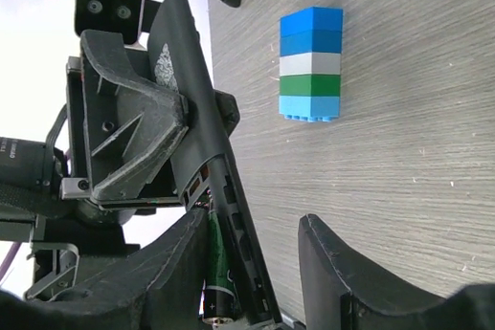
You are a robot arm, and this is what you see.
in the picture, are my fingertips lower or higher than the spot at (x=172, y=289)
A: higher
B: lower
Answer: A: higher
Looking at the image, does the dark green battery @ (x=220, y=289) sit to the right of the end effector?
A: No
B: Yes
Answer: A: No
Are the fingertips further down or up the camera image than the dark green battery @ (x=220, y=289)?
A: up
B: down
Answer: A: up
